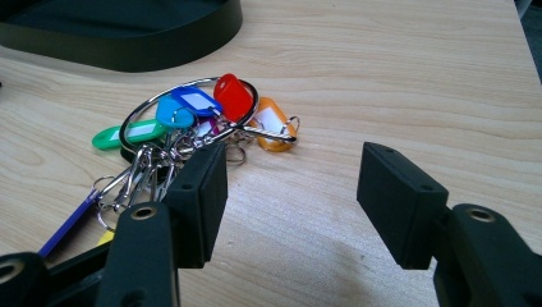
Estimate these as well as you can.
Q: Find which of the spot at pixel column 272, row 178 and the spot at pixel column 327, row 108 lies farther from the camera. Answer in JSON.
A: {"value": "spot at pixel column 327, row 108"}
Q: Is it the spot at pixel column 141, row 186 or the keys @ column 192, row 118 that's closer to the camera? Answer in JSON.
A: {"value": "spot at pixel column 141, row 186"}
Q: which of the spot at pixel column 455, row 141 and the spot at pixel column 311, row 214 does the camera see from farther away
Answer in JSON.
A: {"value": "spot at pixel column 455, row 141"}
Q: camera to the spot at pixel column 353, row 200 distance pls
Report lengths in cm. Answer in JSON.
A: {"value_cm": 14}
